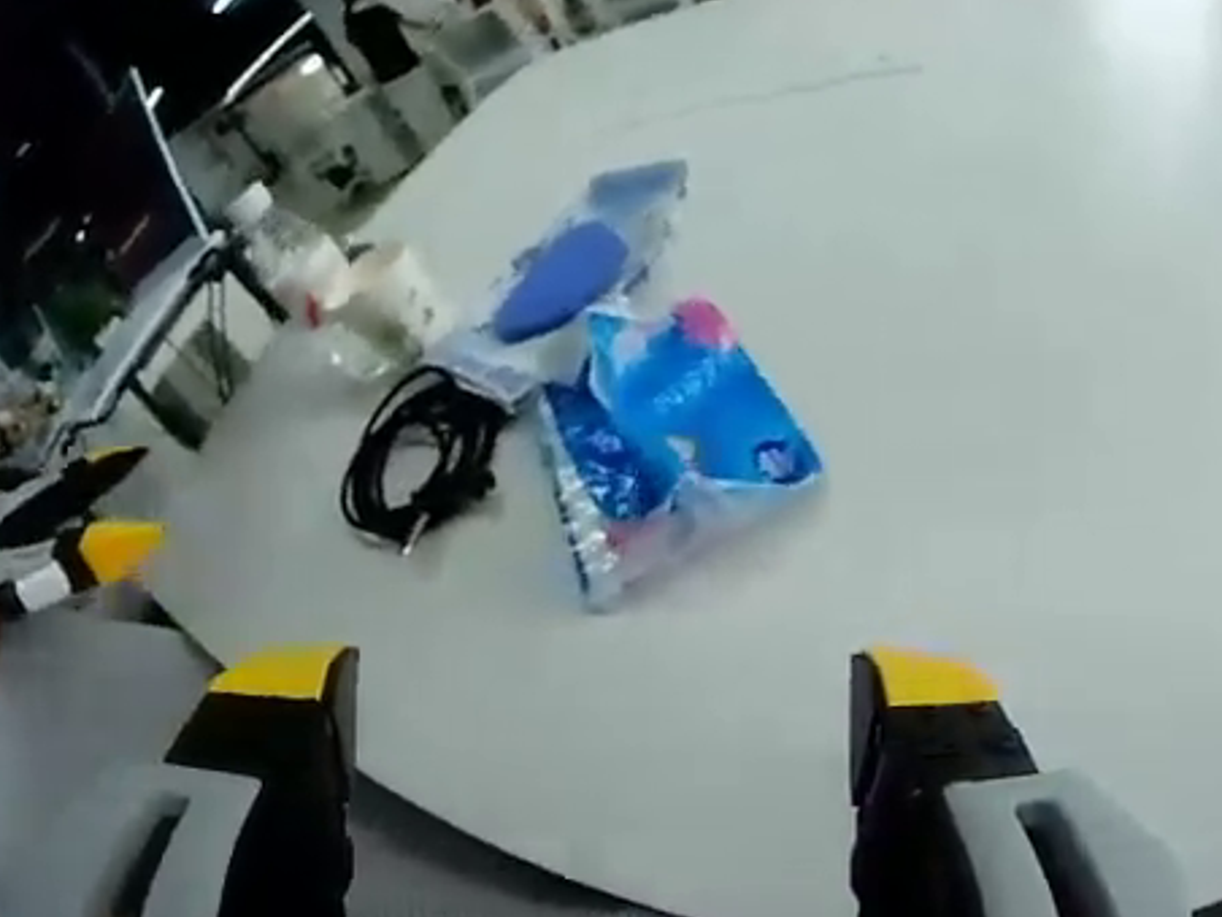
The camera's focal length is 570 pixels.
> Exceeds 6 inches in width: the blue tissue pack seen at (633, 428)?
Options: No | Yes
No
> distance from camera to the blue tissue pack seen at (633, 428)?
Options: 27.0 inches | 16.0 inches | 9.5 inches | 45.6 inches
9.5 inches
